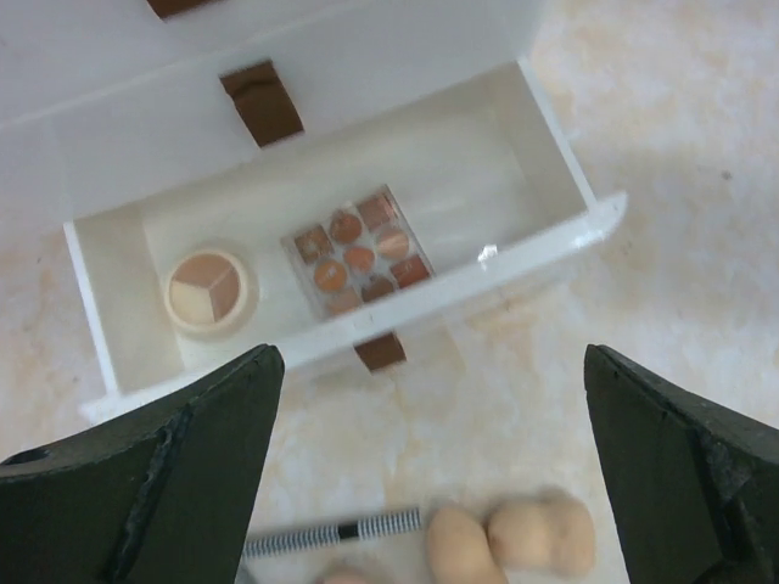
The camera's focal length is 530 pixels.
Q: What's the sideways correction so the jaws line up with the palette at (x=356, y=254)? Report lengths in centimeters. Round it.
A: left: 4
Q: What is the lateral distance, with direction, from the gripper tips to the brown clip at (x=256, y=90)? Report lengths in centimeters. Round it.
A: left: 7
Q: Going 4 centimeters along the direction the fingers point: short of the brown clip at (x=256, y=90) still?
A: Yes.
Q: Please report the distance between the lens and the palette at (x=356, y=254). Report lengths in centimeters. Round it.
A: 30
